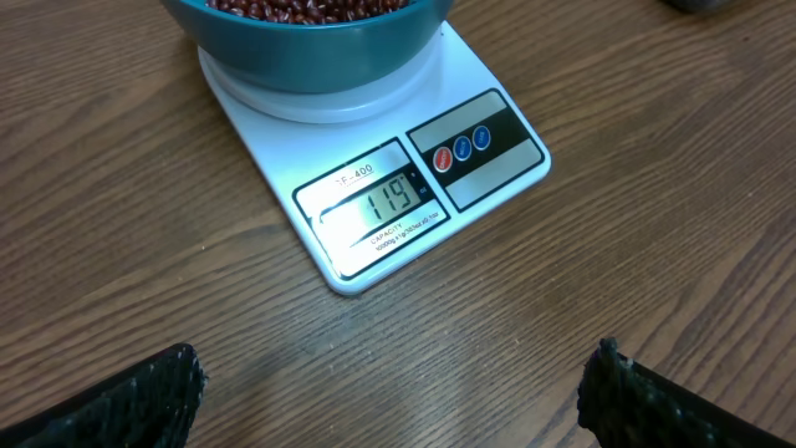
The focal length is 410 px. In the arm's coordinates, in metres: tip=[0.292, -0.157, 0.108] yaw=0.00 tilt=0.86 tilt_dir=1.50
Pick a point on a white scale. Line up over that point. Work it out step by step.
White scale: at (372, 204)
Where the gripper would land: (375, 381)
Offset right in the image ≈ -0.006 m
Offset up in the image ≈ 0.089 m
Image right, in the arm's axes = (cos(yaw), sin(yaw)) = (cos(0.00), sin(0.00)) = (1.000, 0.000)
Image up, in the arm's axes = (-sin(yaw), cos(yaw)) = (0.000, 1.000)
Move = offset right × image right + offset up × image up = -0.006 × (1.000, 0.000) + 0.089 × (0.000, 1.000) = (-0.006, 0.089) m
New position = tip + move = (0.292, -0.157) + (-0.006, 0.089) = (0.286, -0.068) m
Length of the move = √((-0.006)² + 0.089²) = 0.089 m
Lined up to begin with (within 0.02 m)? 0.089 ≥ 0.02, so no
